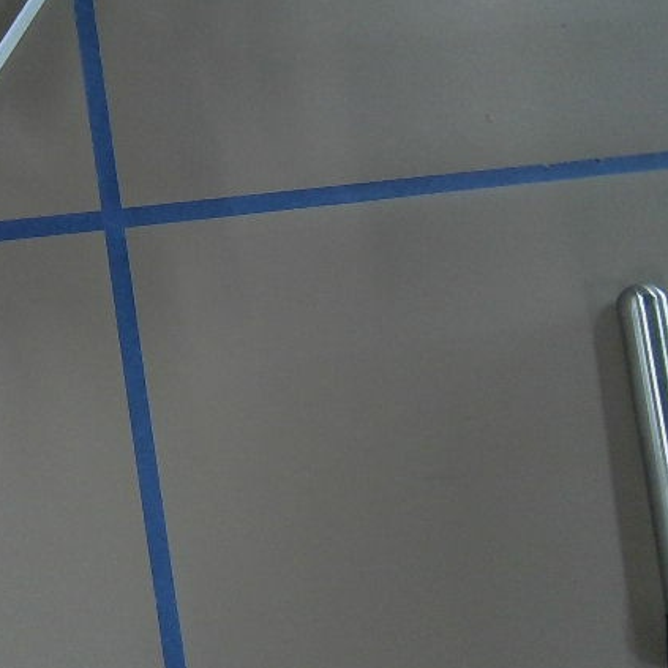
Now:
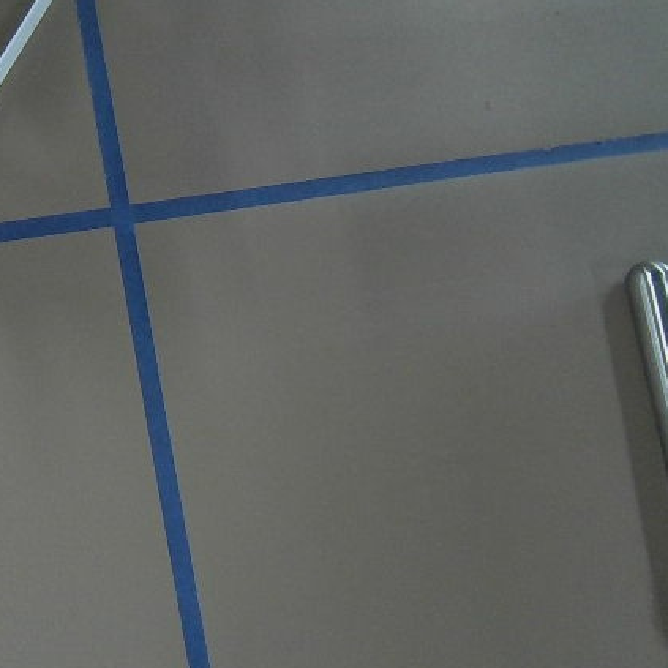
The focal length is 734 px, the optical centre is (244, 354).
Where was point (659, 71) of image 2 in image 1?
[663, 90]
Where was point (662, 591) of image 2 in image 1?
[637, 612]
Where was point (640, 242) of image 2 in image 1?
[634, 264]
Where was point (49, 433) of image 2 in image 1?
[33, 437]
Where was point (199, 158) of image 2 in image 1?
[193, 164]
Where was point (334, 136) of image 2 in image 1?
[330, 145]
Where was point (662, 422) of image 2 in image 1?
[646, 446]
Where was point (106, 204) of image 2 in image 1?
[97, 207]
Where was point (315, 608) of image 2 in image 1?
[292, 619]
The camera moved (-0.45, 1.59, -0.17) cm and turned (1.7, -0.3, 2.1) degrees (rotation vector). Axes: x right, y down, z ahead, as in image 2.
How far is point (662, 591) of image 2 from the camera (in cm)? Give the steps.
In image 1: (637, 612)
Lens distortion: small
Without the rotation = (637, 612) rotated by (-1.7, 0.3, -2.1) degrees = (656, 623)
Shift in y = 623 - 591 = 32 px
Pixels from centre = 623 - 354 = 269 px
Depth = (focal length * move down - pixels from centre * move ahead) / shift = (734 * 1.59 - 269 * (-0.17)) / 32 = (1167.06 - (-45.73)) / 32 = 1212.79 / 32 = 37.9 cm
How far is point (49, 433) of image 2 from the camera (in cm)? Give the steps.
In image 1: (33, 437)
Lens distortion: small
Without the rotation = (33, 437) rotated by (-1.7, 0.3, -2.1) degrees = (40, 467)
Shift in y = 467 - 433 = 34 px
Pixels from centre = 467 - 354 = 113 px
Depth = (focal length * move down - pixels from centre * move ahead) / shift = (734 * 1.59 - 113 * (-0.17)) / 34 = (1167.06 - (-19.21)) / 34 = 1186.27 / 34 = 34.9 cm
